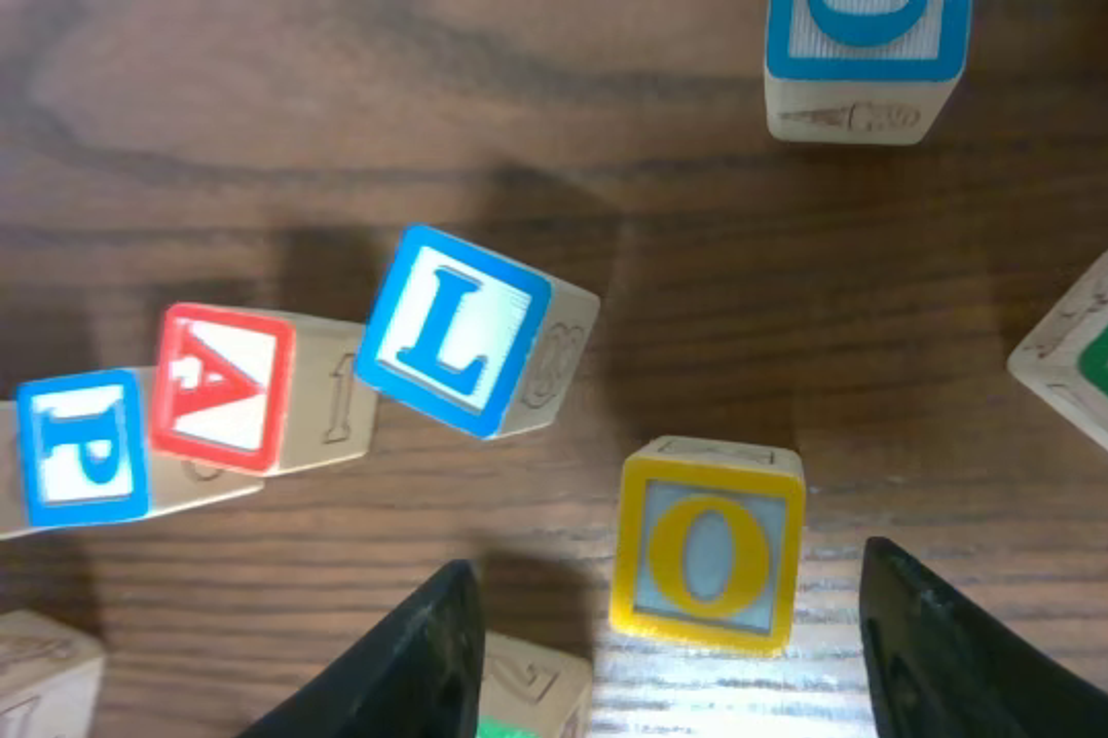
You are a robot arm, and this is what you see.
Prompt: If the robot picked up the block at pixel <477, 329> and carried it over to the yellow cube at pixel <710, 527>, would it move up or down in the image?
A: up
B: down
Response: B

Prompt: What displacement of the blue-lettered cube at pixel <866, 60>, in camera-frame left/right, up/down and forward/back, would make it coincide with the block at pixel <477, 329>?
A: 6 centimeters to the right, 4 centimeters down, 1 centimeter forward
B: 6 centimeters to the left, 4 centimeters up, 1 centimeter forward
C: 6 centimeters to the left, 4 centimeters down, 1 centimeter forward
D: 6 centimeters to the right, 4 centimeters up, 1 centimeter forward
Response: C

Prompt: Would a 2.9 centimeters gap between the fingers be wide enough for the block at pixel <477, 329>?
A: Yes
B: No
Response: B

